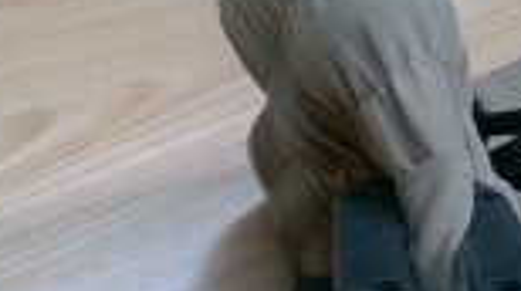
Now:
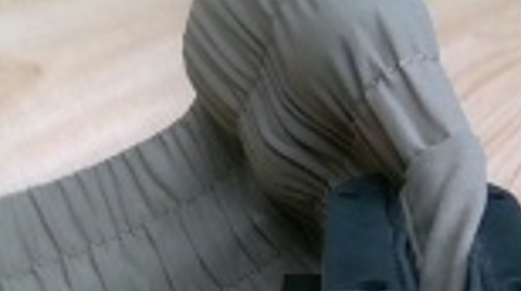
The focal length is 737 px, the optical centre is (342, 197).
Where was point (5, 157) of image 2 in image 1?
out of view
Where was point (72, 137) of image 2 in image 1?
out of view
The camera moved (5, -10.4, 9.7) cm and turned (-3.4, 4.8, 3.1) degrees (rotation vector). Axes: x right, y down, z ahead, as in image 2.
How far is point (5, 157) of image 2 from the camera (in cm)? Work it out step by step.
In image 1: out of view, so can't triangulate
Estimated depth: about 21.2 cm
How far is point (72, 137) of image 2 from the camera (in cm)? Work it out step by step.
In image 1: out of view, so can't triangulate
Estimated depth: about 22.4 cm
